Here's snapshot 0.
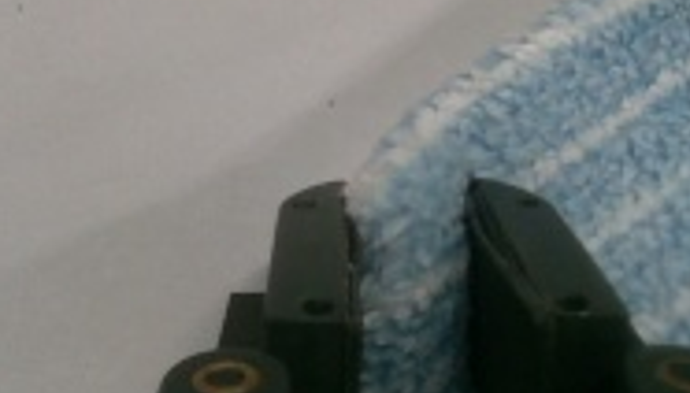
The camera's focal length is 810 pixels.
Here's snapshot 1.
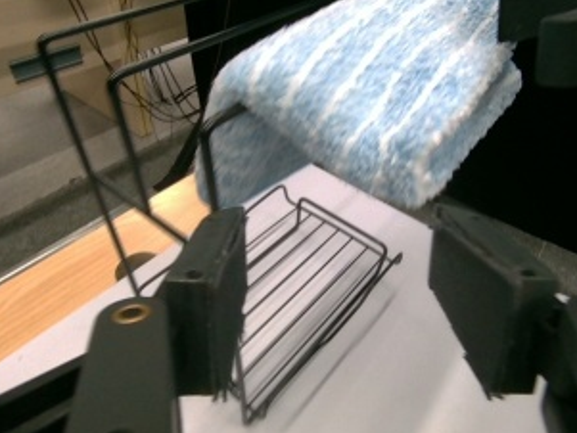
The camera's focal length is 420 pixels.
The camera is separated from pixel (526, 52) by 96 centimeters.
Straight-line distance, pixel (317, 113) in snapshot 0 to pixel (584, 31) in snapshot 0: 4 centimeters.
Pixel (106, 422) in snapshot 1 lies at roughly 5 centimeters from the camera.
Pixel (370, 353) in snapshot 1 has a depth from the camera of 37 centimeters.
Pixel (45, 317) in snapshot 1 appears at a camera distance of 40 centimeters.
